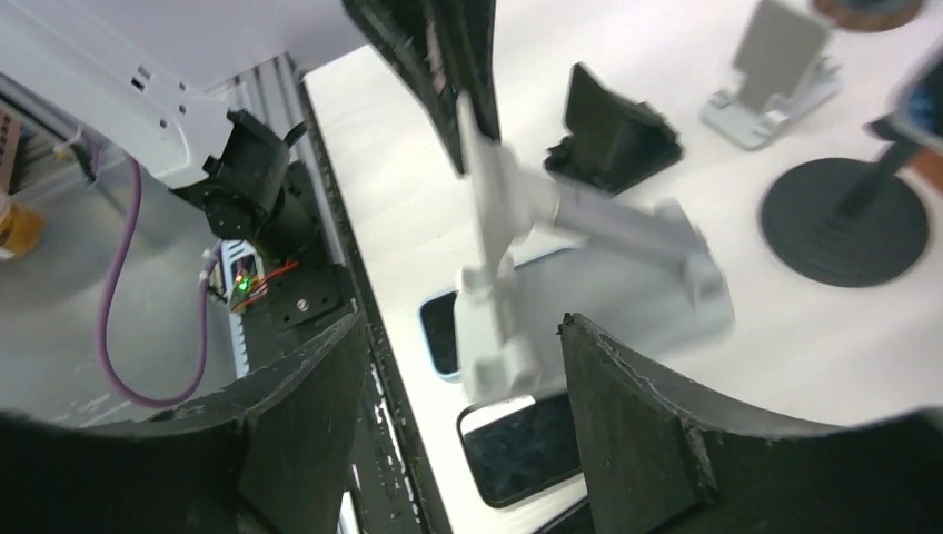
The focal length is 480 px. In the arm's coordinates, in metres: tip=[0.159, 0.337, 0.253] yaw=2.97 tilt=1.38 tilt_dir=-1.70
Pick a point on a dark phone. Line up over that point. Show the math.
Dark phone: pixel (522, 453)
Going straight down, the gripper lands at: (489, 362)
Gap right in the picture ≈ -0.013 m, ignoring height (the point only appears right of the landing spot because of the viewpoint)
Gap up in the picture ≈ -0.009 m
Picture right, in the arm's axes = (cos(yaw), sin(yaw)) = (cos(2.97), sin(2.97)) = (-0.985, 0.171)
Picture up, in the arm's axes = (-sin(yaw), cos(yaw)) = (-0.171, -0.985)
Move = gap right · picture right + gap up · picture up = -0.013 · (-0.985, 0.171) + (-0.009) · (-0.171, -0.985) = (0.014, 0.007) m
New position = tip + move = (0.159, 0.337) + (0.014, 0.007) = (0.173, 0.344) m
Length of the move = √(0.014² + 0.007²) = 0.016 m
Already lined up (within 0.02 m)? 0.016 < 0.02, so yes
